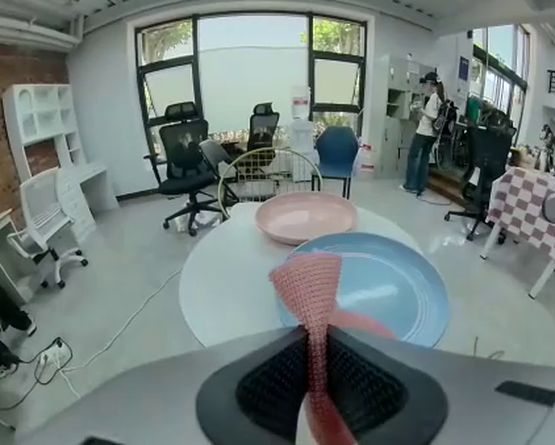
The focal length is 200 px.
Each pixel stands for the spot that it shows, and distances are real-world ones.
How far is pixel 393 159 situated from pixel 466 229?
158.4 cm

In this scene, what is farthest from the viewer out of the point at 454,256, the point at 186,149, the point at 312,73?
the point at 312,73

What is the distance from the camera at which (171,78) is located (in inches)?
98.28

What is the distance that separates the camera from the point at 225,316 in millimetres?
290

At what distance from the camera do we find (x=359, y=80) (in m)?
2.671

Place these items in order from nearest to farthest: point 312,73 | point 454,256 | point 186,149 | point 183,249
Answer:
point 454,256 < point 183,249 < point 186,149 < point 312,73

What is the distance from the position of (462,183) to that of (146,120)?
412.6 centimetres

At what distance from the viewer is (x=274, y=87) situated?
2.692m

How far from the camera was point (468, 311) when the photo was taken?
2.571ft

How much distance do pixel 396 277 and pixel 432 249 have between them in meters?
1.448

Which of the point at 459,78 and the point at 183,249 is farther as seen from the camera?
the point at 459,78

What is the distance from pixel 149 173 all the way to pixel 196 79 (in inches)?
59.70

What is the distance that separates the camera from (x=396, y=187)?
95.58 inches

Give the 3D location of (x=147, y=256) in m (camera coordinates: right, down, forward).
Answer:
(-1.124, 0.279, 1.609)

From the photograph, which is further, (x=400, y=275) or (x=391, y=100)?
(x=391, y=100)

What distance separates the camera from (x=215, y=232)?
0.506 meters

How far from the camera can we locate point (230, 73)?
8.342 feet

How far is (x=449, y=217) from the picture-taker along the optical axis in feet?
5.244

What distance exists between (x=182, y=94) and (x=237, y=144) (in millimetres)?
1176

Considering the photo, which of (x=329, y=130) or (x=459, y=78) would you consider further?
(x=459, y=78)

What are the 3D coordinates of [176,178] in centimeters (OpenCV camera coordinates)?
(-103.3, -44.6, 196.7)

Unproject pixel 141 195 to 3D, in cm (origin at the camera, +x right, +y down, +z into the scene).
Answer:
(-213.9, -42.1, 290.6)

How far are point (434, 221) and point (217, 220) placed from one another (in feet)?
7.253
